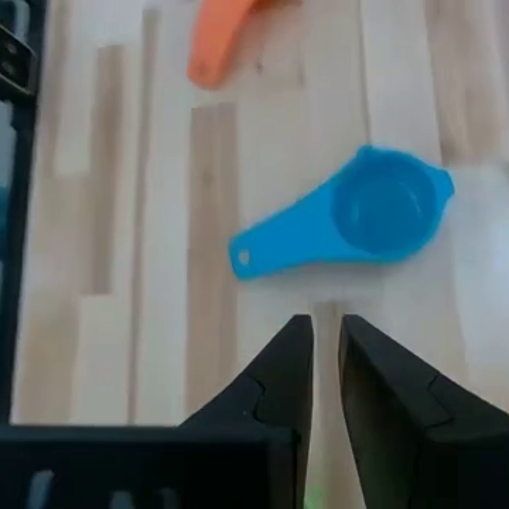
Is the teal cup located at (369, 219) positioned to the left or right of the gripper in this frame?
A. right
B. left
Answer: A
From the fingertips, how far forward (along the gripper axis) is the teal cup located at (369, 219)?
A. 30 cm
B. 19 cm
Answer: B
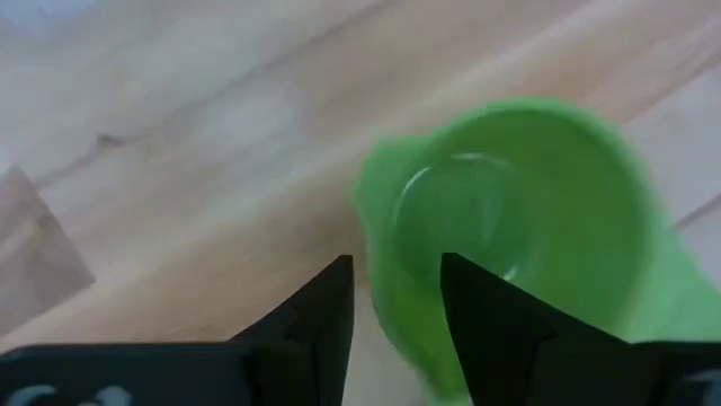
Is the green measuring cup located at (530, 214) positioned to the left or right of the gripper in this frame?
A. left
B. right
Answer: B
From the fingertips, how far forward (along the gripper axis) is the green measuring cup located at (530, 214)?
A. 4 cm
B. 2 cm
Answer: B
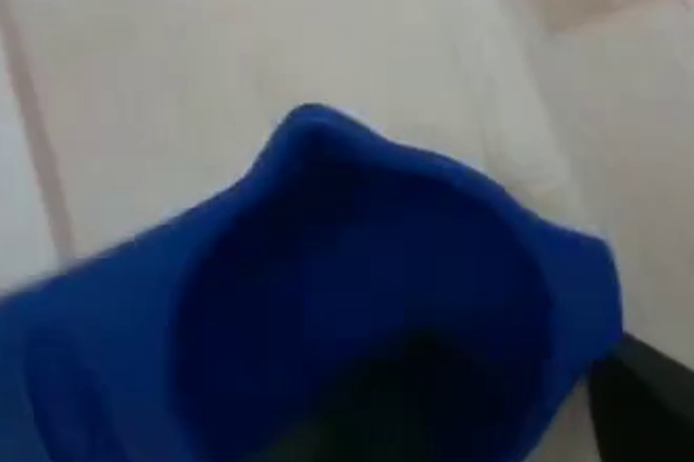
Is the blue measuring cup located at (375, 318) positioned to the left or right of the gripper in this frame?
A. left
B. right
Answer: A
